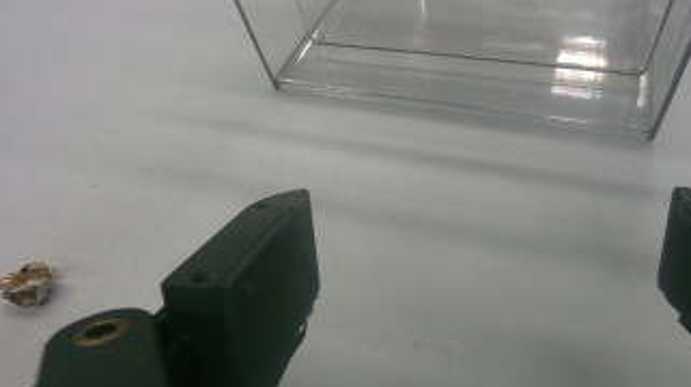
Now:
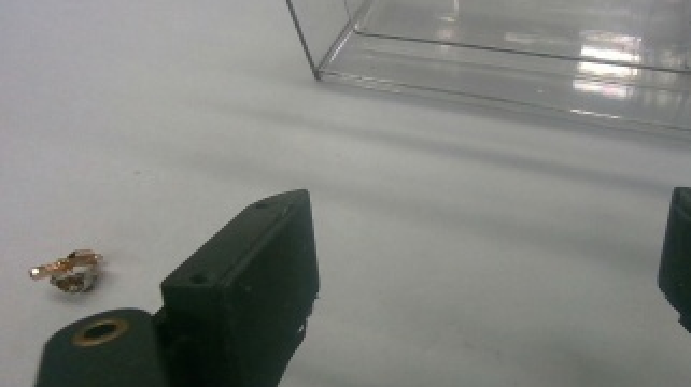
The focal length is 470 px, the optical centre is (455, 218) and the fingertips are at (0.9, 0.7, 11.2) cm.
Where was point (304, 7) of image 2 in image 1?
[259, 17]
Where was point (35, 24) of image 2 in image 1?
out of view
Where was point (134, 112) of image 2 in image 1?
[92, 125]
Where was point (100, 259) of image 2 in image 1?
[55, 272]
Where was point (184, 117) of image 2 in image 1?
[142, 129]
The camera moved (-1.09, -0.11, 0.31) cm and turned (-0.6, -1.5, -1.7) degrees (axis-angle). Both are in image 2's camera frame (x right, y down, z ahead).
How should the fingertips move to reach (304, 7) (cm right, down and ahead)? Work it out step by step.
In image 1: (259, 17)
Lens distortion: small
Corrected for the turn = (259, 17) rotated by (0.6, 1.5, 1.7) degrees = (278, 8)
Disparity in x = 278 - 304 = -26 px
Pixels from centre = 278 - 455 = -177 px
Depth = (focal length * move right - pixels from centre * move ahead) / disparity = (470 * (-1.09) - (-177) * 0.31) / (-26) = (-512.3 - (-54.87)) / (-26) = -457.43 / (-26) = 17.6 cm
Right of the camera = (x - centre x) * depth / focal length = (304 - 455) * 17.6 / 470 = -5.7 cm
Down from the camera = (y - centre y) * depth / focal length = (7 - 218) * 17.6 / 470 = -7.9 cm
From the fingertips = (right, down, depth) - fingertips = (-5.7, -7.9, 17.6) - (0.9, 0.7, 11.2) = (-6.6, -8.6, 6.4) cm
If I closed now, would that point be between the fingertips? no
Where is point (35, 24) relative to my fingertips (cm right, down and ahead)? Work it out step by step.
In image 1: out of view, so can't triangulate
Estimated depth ≈ 23.0 cm
Right of the camera ≈ -20.7 cm
Down from the camera ≈ -9.6 cm
From the fingertips = (right, down, depth) - fingertips = (-20.7, -9.6, 23.0) - (0.9, 0.7, 11.2) = (-21.6, -10.3, 11.8) cm
If I closed now, would that point be between the fingertips? no
